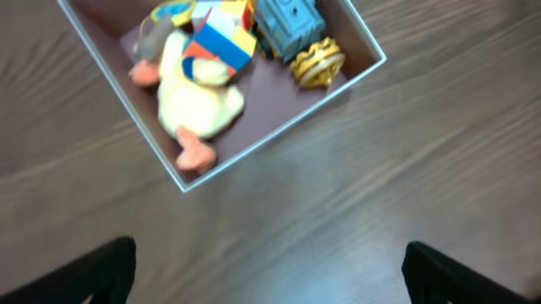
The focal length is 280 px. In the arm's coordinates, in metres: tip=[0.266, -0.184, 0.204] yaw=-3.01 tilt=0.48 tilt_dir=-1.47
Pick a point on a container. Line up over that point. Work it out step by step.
Container: at (106, 20)
Going straight down, the gripper lands at: (268, 186)
Gap right in the picture ≈ -0.164 m
Gap up in the picture ≈ 0.167 m
Picture right, in the arm's axes = (cos(yaw), sin(yaw)) = (cos(-3.01), sin(-3.01)) = (-0.991, -0.131)
Picture up, in the arm's axes = (-sin(yaw), cos(yaw)) = (0.131, -0.991)
Move = gap right × picture right + gap up × picture up = -0.164 × (-0.991, -0.131) + 0.167 × (0.131, -0.991) = (0.184, -0.144) m
New position = tip + move = (0.266, -0.184) + (0.184, -0.144) = (0.450, -0.328) m
Length of the move = √(0.184² + (-0.144)²) = 0.234 m
Lined up before moving (within 0.02 m)? 0.234 ≥ 0.02, so no
